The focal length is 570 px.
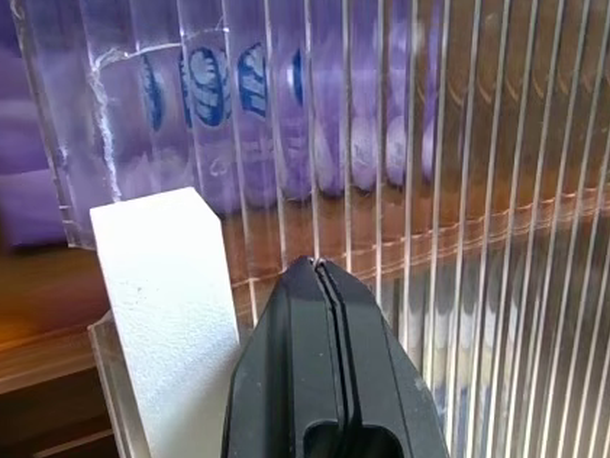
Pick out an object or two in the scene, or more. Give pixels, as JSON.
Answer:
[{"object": "purple box", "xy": [16, 131]}]

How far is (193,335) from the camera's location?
9.3cm

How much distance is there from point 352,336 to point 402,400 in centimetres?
1.3

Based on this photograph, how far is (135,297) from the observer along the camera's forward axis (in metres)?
0.091

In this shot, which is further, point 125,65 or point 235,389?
point 125,65

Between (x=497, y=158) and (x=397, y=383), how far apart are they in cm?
12.0

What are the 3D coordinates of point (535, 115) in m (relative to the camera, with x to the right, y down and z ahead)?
(0.070, -0.035, 0.177)

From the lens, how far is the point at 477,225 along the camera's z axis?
7.23 inches

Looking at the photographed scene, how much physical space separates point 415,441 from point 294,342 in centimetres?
2.2

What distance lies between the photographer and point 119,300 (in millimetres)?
91

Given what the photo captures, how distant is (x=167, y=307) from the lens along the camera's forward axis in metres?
0.092

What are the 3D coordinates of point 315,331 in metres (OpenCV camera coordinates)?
(0.001, 0.015, 0.085)

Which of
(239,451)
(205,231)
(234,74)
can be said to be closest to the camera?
(239,451)

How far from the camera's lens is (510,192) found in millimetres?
185

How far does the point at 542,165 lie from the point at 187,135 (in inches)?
4.67

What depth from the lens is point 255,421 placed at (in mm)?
71

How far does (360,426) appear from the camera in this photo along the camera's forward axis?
69 mm

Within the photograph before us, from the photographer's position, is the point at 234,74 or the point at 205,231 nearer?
the point at 205,231
